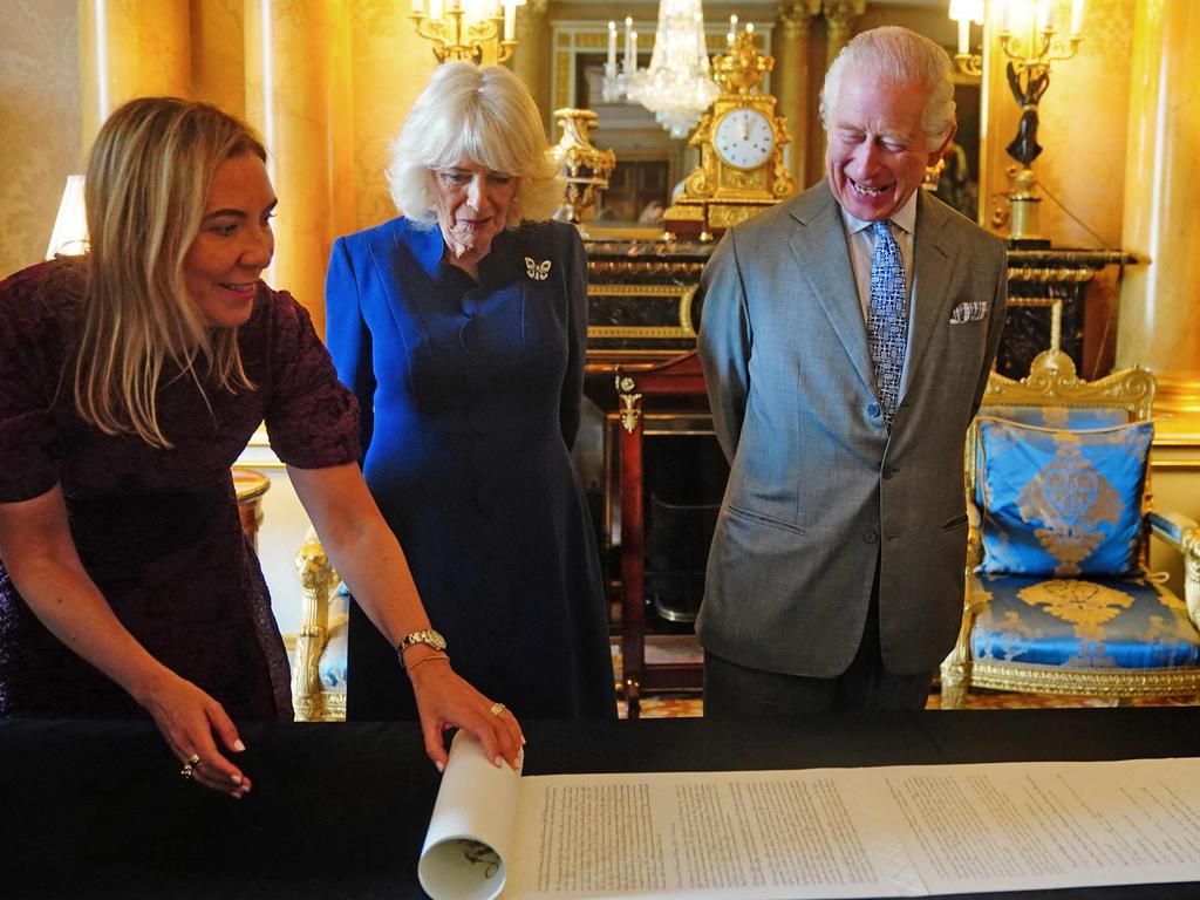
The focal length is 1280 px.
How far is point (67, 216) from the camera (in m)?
3.682
